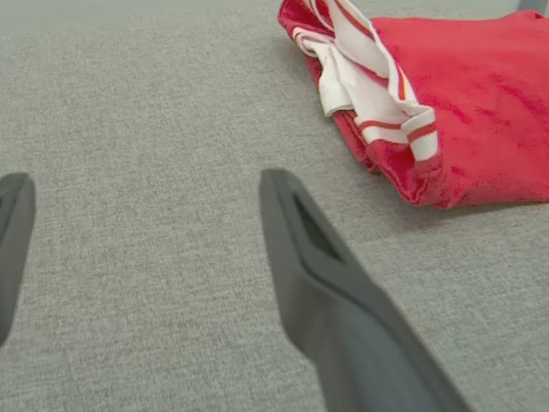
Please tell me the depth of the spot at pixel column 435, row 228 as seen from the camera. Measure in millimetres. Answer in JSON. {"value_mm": 258}
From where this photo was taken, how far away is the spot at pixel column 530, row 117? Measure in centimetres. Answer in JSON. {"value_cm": 28.6}
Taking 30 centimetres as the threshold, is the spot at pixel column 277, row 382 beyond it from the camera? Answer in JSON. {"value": false}
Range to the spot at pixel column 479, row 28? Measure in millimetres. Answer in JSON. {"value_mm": 355}
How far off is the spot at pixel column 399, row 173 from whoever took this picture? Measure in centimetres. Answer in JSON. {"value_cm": 24.8}
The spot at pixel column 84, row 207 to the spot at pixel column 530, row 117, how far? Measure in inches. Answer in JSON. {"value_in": 8.1}
